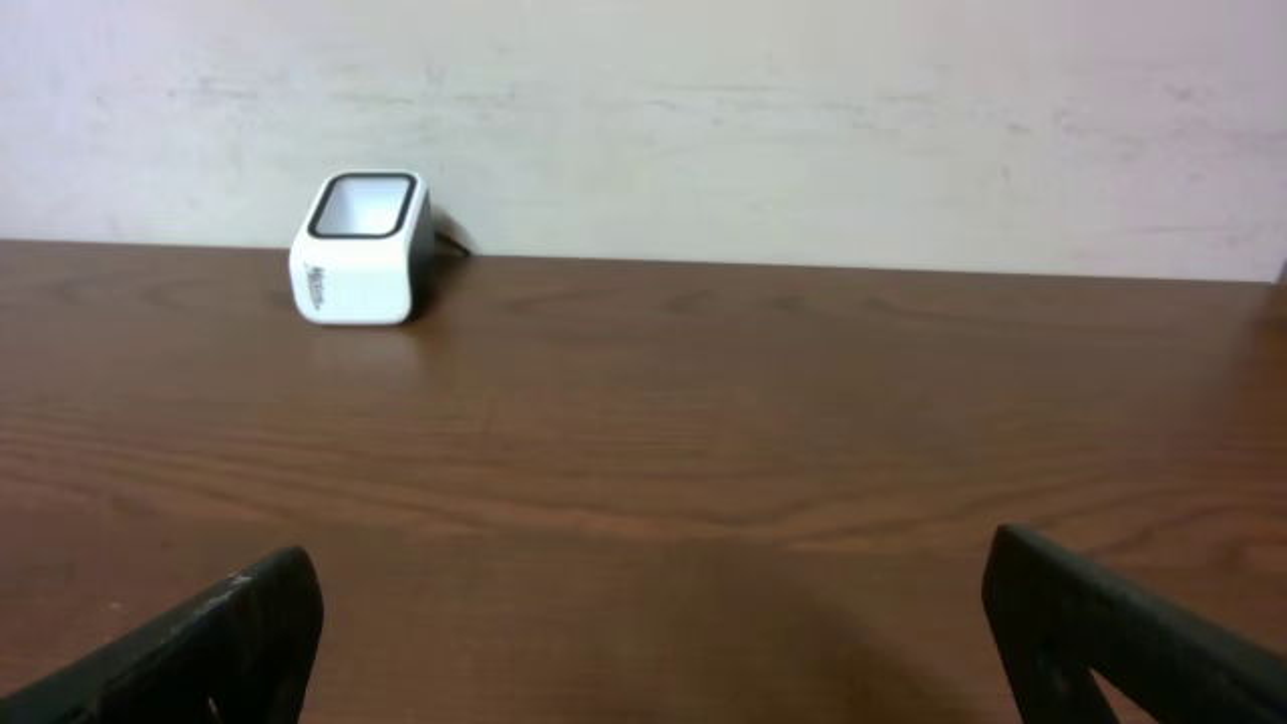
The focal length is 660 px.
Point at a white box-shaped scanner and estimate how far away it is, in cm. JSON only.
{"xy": [350, 250], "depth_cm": 47.4}
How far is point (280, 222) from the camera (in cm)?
61.6
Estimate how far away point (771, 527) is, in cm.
32.8
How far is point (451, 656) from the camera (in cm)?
26.5
